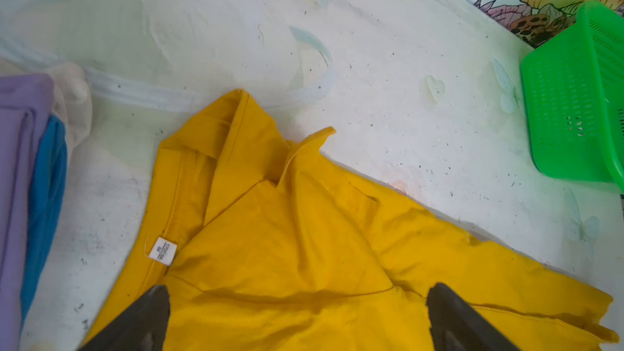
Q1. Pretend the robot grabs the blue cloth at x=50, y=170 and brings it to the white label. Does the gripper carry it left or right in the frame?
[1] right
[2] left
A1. 1

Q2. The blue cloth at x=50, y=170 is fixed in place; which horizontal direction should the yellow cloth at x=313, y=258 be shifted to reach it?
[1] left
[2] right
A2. 1

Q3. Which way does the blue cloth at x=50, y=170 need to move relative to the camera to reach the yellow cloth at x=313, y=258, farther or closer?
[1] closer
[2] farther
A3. 2

